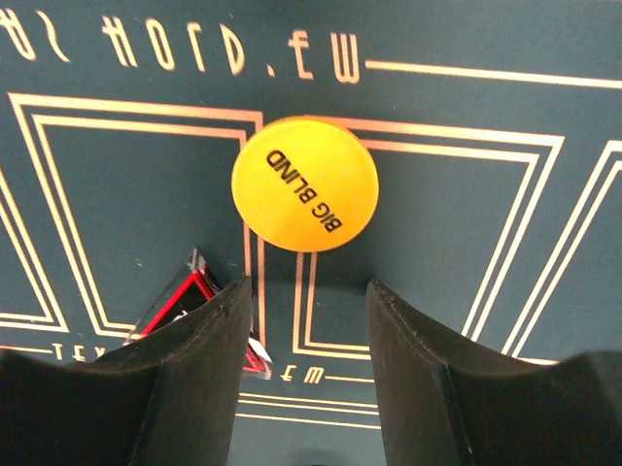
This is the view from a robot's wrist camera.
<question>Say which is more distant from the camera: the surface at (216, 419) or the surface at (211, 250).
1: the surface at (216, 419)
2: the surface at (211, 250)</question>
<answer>2: the surface at (211, 250)</answer>
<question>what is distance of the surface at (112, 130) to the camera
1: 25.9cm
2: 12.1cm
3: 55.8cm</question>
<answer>2: 12.1cm</answer>
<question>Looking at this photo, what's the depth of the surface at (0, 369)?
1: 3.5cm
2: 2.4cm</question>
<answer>1: 3.5cm</answer>
